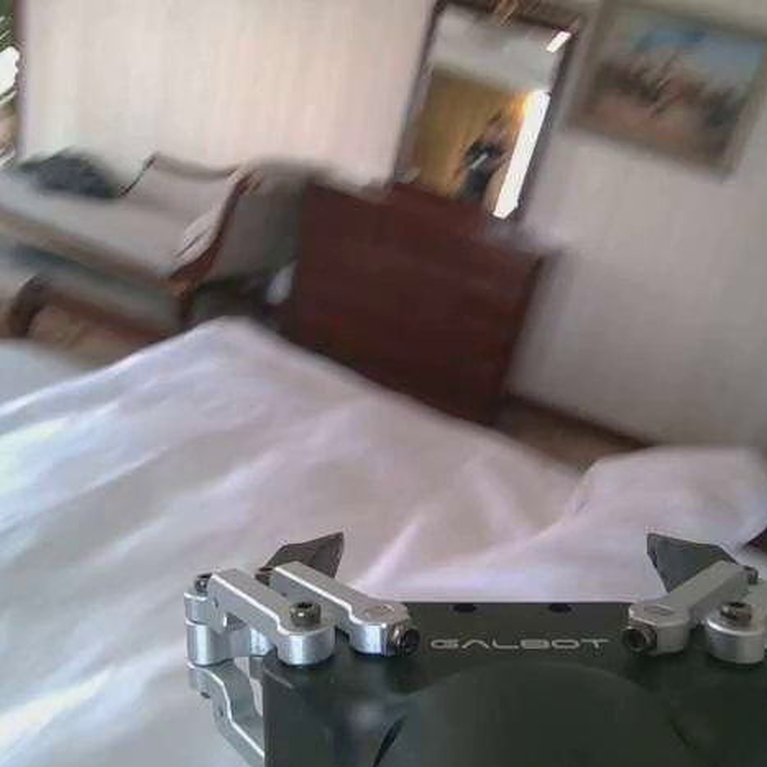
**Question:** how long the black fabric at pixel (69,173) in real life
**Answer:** 0.48 meters.

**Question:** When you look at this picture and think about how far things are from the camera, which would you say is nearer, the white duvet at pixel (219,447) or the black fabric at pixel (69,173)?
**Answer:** The white duvet.

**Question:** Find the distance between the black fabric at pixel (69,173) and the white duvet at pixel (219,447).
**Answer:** 2.80 meters.

